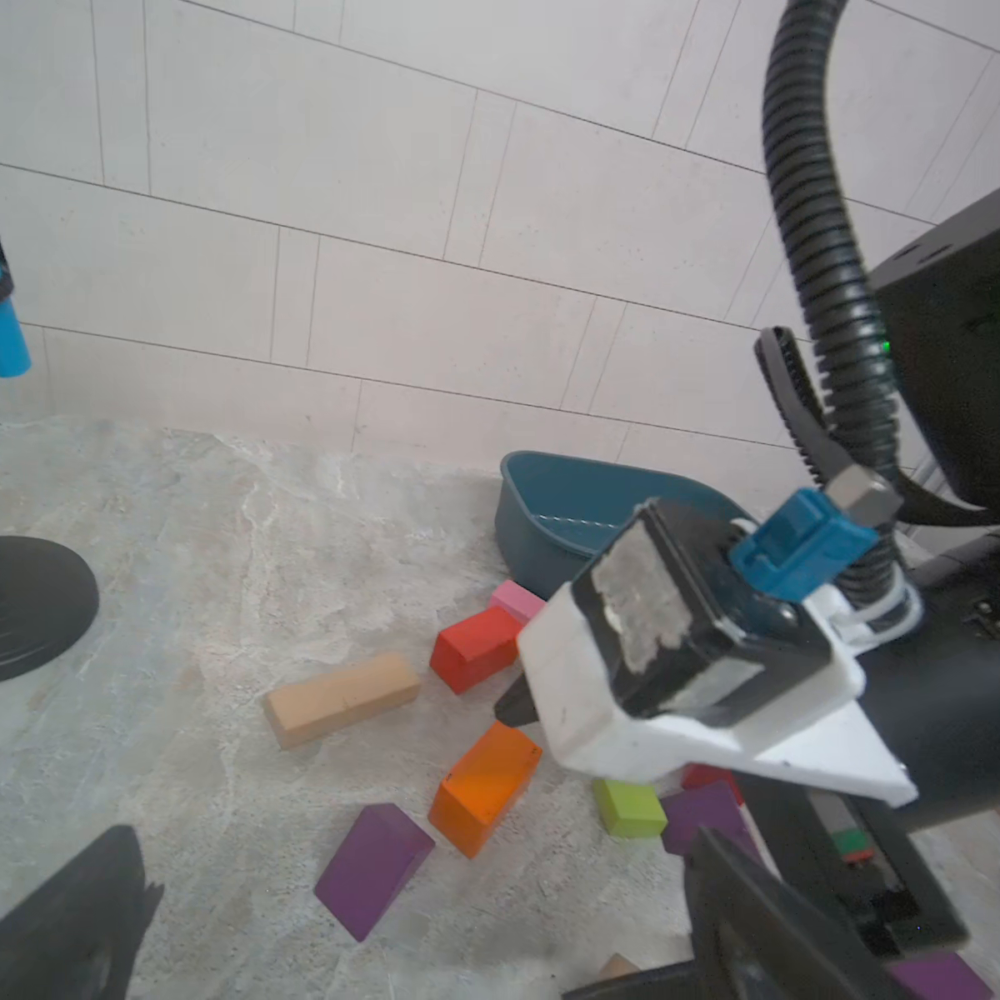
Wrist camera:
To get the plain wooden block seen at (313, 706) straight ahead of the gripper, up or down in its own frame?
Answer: Shift down.
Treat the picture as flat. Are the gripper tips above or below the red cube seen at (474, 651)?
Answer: In the picture, the gripper tips are below the red cube seen at (474, 651).
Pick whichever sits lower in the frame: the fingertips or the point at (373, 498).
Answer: The fingertips are lower in the frame.
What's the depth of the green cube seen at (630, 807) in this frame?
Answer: Estimated at 31 cm.
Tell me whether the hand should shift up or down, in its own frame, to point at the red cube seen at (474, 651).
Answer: You'd move down.
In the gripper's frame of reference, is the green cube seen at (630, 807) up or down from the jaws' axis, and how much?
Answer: It's 19 cm down.
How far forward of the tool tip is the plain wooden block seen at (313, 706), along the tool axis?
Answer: 18 cm forward.
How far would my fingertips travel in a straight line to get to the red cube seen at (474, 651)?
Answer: Looks like 28 cm.
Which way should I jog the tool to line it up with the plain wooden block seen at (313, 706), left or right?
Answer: Left!
